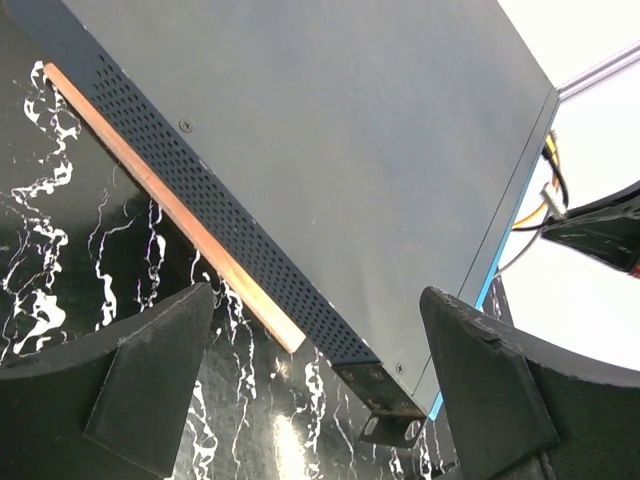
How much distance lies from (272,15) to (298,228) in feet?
0.419

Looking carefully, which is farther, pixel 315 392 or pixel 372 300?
pixel 315 392

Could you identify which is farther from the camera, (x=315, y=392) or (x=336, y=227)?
(x=315, y=392)

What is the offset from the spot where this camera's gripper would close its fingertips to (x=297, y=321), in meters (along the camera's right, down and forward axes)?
(-0.011, 0.023, 0.064)

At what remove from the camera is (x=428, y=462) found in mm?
606

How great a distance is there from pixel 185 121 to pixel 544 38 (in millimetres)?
787

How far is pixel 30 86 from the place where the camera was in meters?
0.423

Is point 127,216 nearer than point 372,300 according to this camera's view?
No

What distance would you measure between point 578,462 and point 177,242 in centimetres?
46.2

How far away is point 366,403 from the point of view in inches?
8.96

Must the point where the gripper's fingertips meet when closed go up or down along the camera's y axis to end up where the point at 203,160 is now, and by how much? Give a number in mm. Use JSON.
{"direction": "up", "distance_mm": 55}

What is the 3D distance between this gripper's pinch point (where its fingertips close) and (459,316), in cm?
5.6

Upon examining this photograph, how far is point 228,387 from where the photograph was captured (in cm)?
45.4

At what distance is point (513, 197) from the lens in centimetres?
32.5

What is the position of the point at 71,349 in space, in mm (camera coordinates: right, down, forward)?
(-53, 22, 81)

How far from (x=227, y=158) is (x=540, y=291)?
918 millimetres

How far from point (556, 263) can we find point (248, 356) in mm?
739

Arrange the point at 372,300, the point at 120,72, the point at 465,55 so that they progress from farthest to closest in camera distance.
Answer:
the point at 465,55
the point at 372,300
the point at 120,72

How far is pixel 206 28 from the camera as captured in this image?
19.0 cm

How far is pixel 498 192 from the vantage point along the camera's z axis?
31.3 cm

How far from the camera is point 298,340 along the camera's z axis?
0.518 m

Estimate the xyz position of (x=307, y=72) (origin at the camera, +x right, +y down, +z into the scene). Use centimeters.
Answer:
(-0.8, -9.8, 22.3)

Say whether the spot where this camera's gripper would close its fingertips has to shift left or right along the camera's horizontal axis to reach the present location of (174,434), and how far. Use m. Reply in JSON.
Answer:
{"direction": "left", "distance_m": 0.041}

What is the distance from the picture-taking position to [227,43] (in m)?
0.195

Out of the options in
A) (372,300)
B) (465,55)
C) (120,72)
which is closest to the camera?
(120,72)

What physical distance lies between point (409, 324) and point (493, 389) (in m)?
0.123

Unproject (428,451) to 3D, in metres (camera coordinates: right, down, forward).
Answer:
(0.170, 0.329, 0.613)
